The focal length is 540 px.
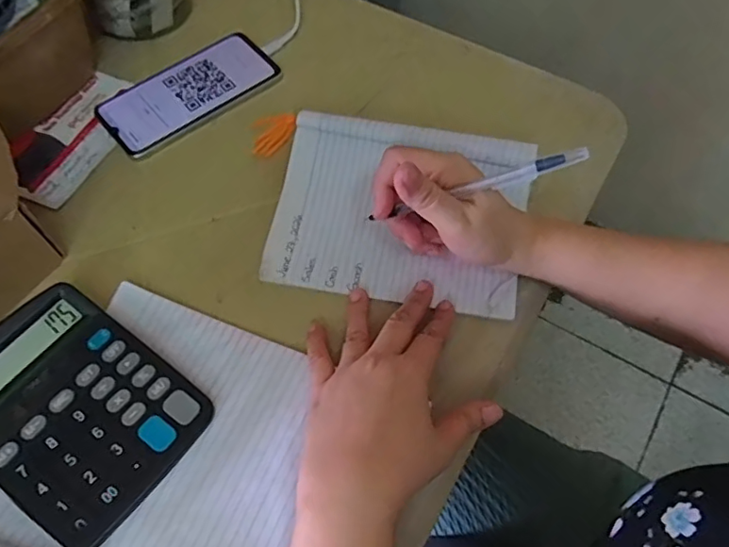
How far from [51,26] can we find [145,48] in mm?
109

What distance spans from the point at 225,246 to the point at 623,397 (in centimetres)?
93.8

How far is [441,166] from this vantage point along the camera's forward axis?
0.370 meters

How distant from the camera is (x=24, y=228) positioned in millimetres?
413

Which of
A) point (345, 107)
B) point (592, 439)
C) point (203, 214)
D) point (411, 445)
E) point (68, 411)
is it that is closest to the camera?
point (411, 445)

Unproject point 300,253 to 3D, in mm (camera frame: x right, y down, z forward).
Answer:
(-50, -15, 432)

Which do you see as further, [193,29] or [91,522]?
[193,29]

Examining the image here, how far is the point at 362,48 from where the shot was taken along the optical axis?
53.6 centimetres

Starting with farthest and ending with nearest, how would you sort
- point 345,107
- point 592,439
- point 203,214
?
1. point 592,439
2. point 345,107
3. point 203,214

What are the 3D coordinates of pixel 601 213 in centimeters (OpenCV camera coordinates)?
(54.9, -13.8, 124.5)

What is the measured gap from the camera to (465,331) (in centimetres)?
40.2

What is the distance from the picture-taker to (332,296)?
41.8 cm

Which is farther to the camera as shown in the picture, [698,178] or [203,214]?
[698,178]

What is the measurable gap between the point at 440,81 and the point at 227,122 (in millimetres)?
201

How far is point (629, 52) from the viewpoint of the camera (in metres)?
1.034

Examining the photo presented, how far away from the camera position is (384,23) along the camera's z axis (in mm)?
559

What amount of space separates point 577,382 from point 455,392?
2.728 ft

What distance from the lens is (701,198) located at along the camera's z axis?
109.9cm

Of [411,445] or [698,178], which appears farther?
[698,178]

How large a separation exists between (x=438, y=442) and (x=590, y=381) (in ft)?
2.957

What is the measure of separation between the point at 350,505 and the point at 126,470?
0.506 ft

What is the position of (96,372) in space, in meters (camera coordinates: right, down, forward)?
(-0.178, 0.066, 0.368)

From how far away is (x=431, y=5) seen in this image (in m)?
1.082
